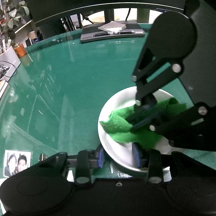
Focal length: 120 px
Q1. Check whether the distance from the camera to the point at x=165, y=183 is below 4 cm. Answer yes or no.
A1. no

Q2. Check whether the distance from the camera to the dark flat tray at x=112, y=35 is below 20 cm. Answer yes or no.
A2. no

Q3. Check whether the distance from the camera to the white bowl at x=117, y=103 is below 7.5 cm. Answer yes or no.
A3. no

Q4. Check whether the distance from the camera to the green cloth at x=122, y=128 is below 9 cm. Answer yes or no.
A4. no

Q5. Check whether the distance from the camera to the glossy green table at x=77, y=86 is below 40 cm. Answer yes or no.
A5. yes

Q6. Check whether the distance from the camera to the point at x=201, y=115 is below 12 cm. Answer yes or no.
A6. yes

